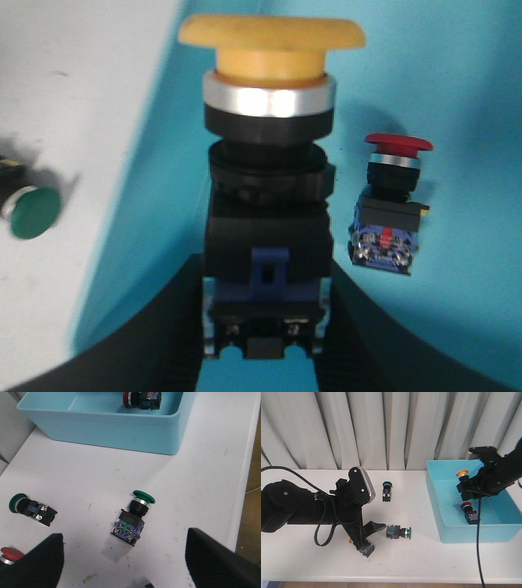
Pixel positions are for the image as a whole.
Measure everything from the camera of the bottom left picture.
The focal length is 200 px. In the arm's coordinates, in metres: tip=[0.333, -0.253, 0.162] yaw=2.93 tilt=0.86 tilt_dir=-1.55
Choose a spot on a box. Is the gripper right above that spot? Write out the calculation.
Box: pixel (118, 432)
Going straight down, the gripper lands at: (160, 566)
Offset right in the image ≈ -0.052 m
Offset up in the image ≈ 0.199 m
Image right, in the arm's axes = (cos(yaw), sin(yaw)) = (cos(2.93), sin(2.93)) = (-0.978, 0.210)
Image up, in the arm's axes = (-sin(yaw), cos(yaw)) = (-0.210, -0.978)
Move = offset right * image right + offset up * image up = -0.052 * (-0.978, 0.210) + 0.199 * (-0.210, -0.978) = (0.009, -0.206) m
Goal = tip + move = (0.333, -0.253) + (0.009, -0.206) = (0.342, -0.459) m
Length of the move = sqrt(0.009^2 + (-0.206)^2) = 0.206 m
Lined up (within 0.02 m)? 0.206 >= 0.02, so no
